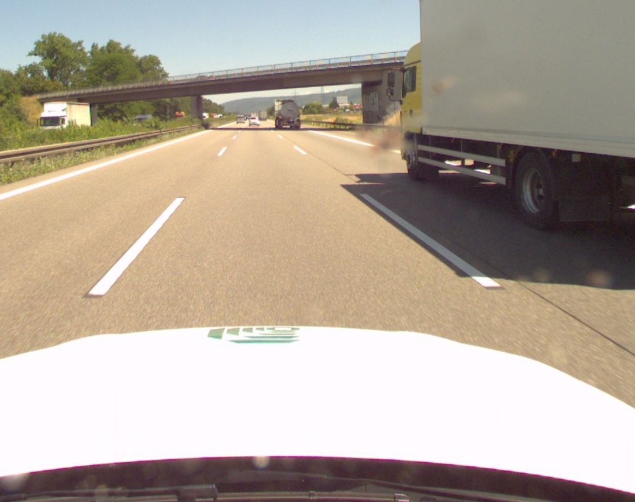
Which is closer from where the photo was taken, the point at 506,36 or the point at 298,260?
the point at 298,260

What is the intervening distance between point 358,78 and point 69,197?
50.8 m

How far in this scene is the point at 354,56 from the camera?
183ft

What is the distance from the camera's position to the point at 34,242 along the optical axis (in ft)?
22.3

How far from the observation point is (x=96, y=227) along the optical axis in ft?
25.6

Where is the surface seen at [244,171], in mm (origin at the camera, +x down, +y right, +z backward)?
(-2187, -2099, -15818)

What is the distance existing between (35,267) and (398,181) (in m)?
8.97

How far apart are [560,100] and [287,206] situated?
14.8ft

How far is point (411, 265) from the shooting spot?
19.6 ft

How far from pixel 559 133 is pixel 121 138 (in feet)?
77.2

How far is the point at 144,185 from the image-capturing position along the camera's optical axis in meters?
12.4

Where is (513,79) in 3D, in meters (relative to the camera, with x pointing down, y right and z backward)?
(-2.33, 2.69, -7.91)

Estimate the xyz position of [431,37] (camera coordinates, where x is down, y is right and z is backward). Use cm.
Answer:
(-449, 245, -1192)

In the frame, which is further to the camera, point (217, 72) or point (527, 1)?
point (217, 72)

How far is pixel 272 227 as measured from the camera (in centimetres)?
793

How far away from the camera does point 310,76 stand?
6069cm

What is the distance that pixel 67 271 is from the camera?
5.60 metres

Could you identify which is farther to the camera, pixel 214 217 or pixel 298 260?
pixel 214 217

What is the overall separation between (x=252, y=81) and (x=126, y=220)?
60093mm

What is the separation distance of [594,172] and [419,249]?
203 centimetres

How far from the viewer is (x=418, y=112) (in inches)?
507

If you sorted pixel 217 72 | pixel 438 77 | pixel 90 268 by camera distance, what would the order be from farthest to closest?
pixel 217 72
pixel 438 77
pixel 90 268

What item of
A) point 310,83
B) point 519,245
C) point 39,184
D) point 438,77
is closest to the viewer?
point 519,245
